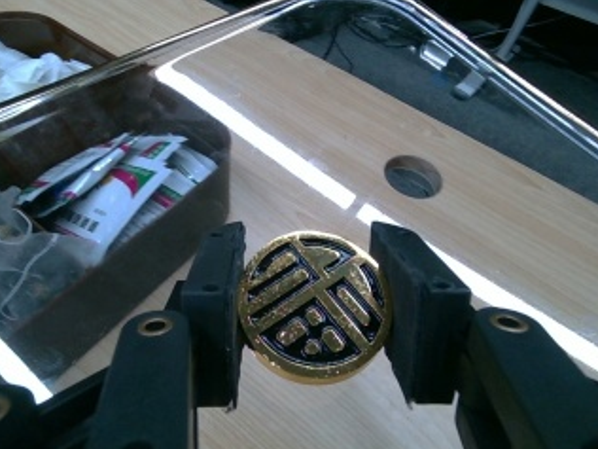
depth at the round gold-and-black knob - 87 mm
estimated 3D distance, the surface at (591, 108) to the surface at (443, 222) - 1768 mm
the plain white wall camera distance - Not found
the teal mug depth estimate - Not in frame
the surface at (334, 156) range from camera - 357 mm
